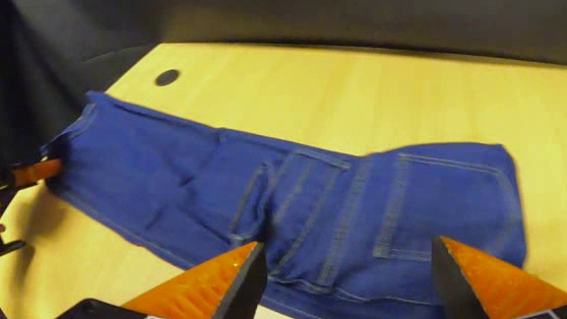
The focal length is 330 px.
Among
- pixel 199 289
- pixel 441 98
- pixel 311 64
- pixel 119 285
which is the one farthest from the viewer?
pixel 311 64

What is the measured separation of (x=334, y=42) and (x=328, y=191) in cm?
33.1

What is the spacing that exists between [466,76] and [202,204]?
0.429 m

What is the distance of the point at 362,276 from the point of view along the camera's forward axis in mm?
246

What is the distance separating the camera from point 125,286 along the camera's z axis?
0.317 meters

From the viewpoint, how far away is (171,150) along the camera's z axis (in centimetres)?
44.4

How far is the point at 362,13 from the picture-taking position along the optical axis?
1.426 feet

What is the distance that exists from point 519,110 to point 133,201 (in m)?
0.543

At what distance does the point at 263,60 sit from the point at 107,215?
1.264ft

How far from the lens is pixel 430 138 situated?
371 mm

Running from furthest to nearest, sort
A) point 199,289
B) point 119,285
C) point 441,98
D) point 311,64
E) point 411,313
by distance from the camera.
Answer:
point 311,64
point 441,98
point 119,285
point 411,313
point 199,289

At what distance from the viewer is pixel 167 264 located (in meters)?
0.330

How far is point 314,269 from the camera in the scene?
25.2 cm

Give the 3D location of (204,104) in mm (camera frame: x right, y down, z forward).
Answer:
(-127, -94, 499)

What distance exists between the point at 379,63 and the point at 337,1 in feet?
0.437

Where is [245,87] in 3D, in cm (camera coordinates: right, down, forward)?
(-6.3, -12.7, 50.6)

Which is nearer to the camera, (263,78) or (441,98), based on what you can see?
(441,98)

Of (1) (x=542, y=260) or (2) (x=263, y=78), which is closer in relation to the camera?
(1) (x=542, y=260)

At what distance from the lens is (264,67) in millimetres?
532

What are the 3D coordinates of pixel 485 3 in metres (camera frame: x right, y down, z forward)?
(0.285, -0.251, 0.351)

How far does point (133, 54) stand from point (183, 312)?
681 mm

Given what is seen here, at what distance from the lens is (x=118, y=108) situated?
20.70 inches

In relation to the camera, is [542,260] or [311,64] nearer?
[542,260]
